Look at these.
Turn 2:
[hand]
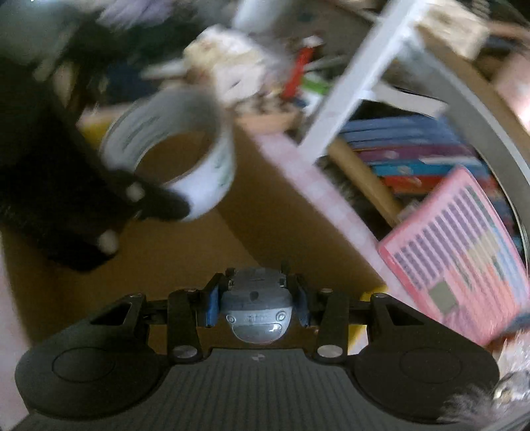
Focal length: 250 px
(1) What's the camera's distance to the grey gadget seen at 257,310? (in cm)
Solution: 11.1
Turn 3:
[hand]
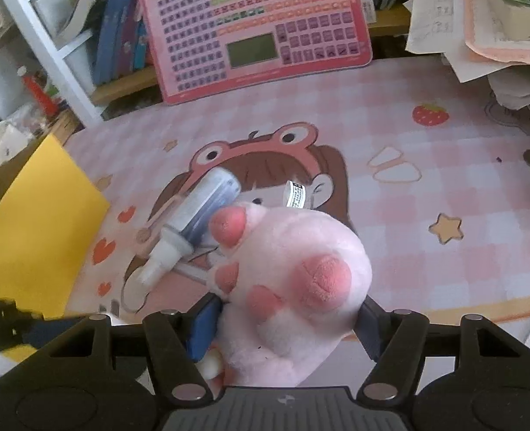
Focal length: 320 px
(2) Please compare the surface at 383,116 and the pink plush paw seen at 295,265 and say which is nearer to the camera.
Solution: pink plush paw seen at 295,265
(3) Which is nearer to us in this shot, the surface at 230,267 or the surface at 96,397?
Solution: surface at 96,397
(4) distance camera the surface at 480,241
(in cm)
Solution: 18.9
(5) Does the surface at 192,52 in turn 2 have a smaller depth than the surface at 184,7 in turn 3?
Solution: yes
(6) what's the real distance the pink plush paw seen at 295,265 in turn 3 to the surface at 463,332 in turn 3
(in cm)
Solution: 6.2
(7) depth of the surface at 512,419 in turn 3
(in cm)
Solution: 3.8
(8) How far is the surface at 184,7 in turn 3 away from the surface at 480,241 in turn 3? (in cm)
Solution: 46.4
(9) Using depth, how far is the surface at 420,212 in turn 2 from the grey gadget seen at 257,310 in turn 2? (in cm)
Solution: 35.2
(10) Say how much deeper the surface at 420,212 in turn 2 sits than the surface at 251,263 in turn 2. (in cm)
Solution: 6.1
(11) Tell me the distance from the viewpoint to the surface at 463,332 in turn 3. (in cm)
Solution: 7.3
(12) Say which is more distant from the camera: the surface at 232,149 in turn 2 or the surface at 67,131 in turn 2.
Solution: surface at 232,149 in turn 2
